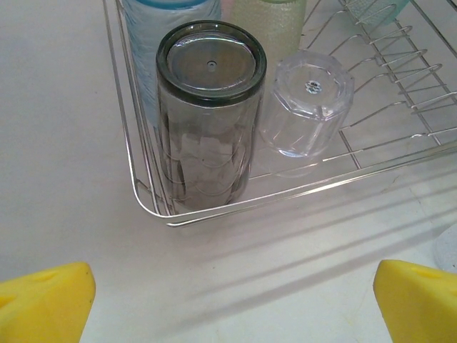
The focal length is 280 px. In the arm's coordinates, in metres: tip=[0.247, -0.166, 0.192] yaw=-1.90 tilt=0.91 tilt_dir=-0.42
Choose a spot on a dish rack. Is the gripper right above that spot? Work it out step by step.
Dish rack: pixel (400, 124)
Where the gripper would land: (211, 297)
Error right in the picture ≈ 0.233 m
Error up in the picture ≈ 0.198 m
Picture right, in the arm's axes = (cos(yaw), sin(yaw)) = (cos(-1.90), sin(-1.90)) = (-0.323, -0.946)
Picture up, in the arm's axes = (-sin(yaw), cos(yaw)) = (0.946, -0.323)
Move = error right × picture right + error up × picture up = 0.233 × (-0.323, -0.946) + 0.198 × (0.946, -0.323) = (0.112, -0.284) m
Goal = tip + move = (0.247, -0.166) + (0.112, -0.284) = (0.359, -0.450) m
Length of the move = √(0.112² + (-0.284)²) = 0.305 m
Lined up (within 0.02 m)? 0.305 ≥ 0.02, so no
